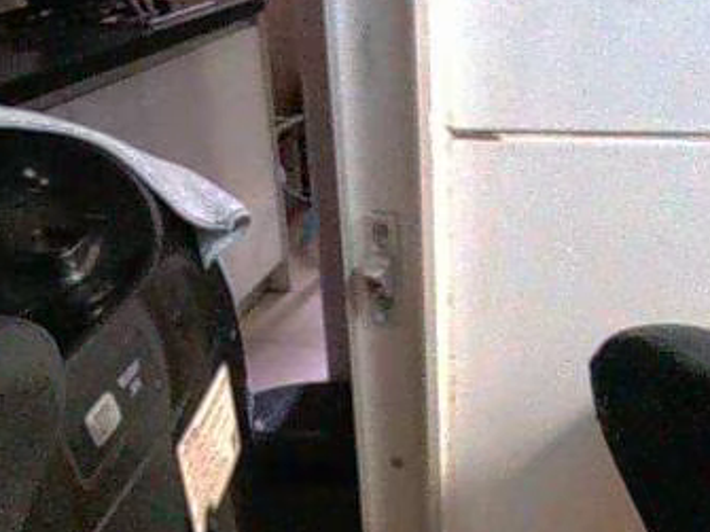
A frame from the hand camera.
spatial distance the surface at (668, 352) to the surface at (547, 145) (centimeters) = 30.7
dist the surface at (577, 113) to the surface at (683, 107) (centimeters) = 4.1
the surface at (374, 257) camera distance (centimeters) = 42.3
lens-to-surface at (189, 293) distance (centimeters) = 35.4
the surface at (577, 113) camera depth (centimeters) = 37.8
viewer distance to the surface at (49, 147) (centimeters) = 35.7
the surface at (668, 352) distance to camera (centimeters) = 9.1
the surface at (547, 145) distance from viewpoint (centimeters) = 38.7
